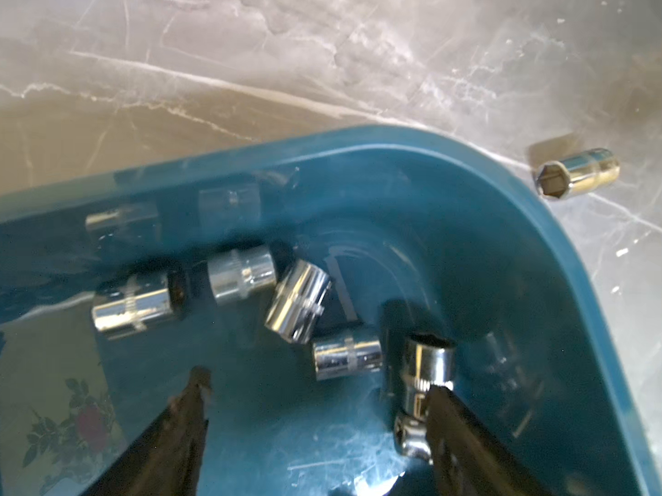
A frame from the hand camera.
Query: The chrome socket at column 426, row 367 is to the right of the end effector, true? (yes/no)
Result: Yes.
